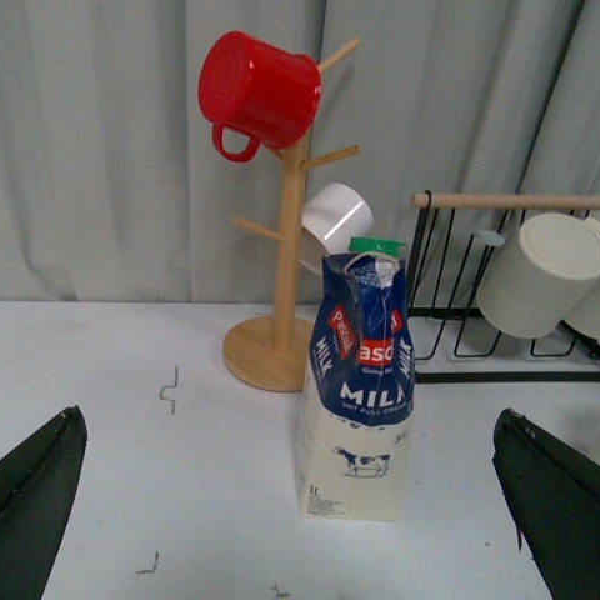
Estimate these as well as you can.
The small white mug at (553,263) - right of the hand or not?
Yep
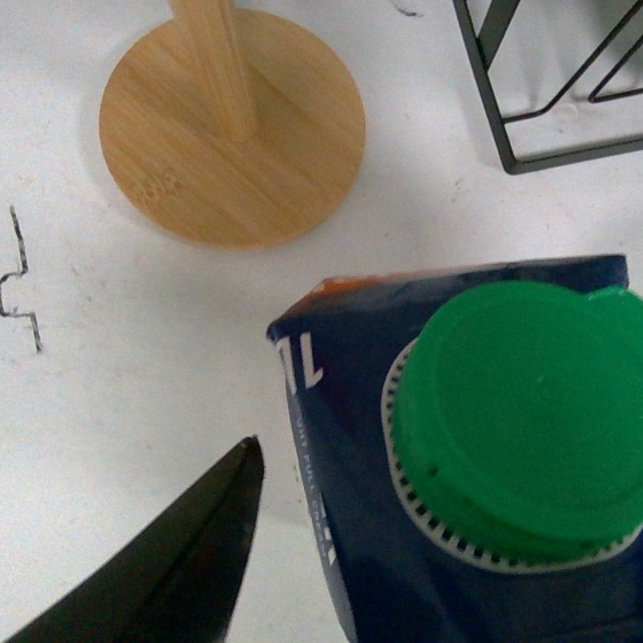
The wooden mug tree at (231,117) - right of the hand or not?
Nope
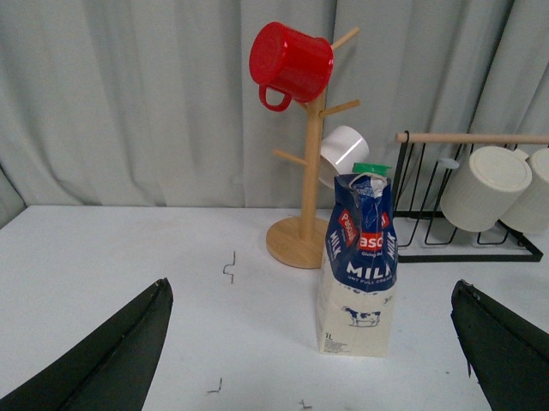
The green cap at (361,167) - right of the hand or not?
Yep
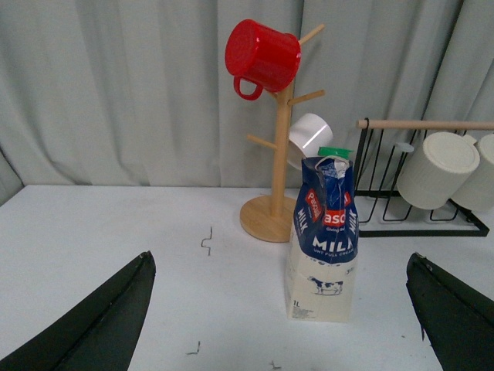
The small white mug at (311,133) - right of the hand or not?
Yep
